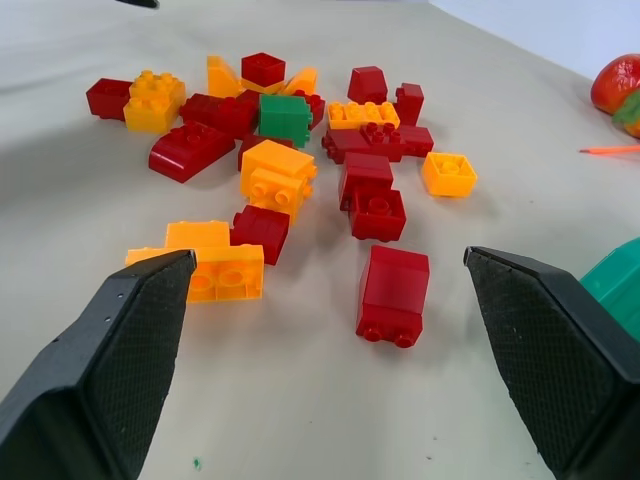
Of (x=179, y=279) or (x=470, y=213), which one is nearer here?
(x=179, y=279)

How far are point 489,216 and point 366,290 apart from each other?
0.462 feet

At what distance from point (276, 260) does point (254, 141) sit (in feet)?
0.341

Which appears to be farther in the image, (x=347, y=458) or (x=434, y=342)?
(x=434, y=342)

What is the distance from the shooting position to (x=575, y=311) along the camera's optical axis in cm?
6.6

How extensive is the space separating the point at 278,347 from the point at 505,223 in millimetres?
193

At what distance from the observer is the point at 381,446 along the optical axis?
6.47 inches

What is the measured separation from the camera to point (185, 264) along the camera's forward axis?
0.093 metres

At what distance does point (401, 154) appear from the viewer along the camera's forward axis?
0.317 metres

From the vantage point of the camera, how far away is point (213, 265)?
0.186 m

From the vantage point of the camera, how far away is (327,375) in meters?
0.184

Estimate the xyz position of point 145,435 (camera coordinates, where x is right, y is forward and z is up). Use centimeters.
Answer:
(-3.0, 6.9, -3.5)

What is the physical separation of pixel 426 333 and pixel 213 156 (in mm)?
185

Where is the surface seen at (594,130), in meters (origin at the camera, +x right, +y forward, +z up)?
(0.313, 0.435, 0.123)

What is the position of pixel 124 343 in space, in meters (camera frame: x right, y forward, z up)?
(-0.031, 0.064, -0.017)

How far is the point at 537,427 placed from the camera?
7.2cm

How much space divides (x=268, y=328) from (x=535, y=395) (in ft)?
0.464

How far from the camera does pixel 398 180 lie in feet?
0.996

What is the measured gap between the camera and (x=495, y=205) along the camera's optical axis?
0.299m

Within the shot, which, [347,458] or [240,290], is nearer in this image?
[347,458]

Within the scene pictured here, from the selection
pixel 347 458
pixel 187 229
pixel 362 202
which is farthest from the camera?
pixel 362 202

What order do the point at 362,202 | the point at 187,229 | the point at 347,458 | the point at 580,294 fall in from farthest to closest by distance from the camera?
1. the point at 362,202
2. the point at 187,229
3. the point at 347,458
4. the point at 580,294

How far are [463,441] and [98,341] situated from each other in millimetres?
164
